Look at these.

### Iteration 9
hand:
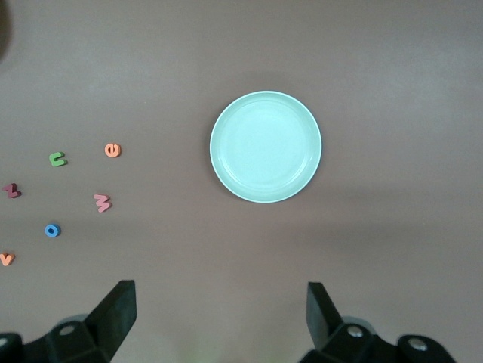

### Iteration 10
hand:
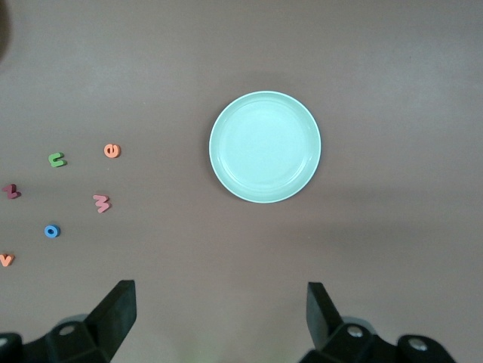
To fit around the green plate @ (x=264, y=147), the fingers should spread 0.198 metres.
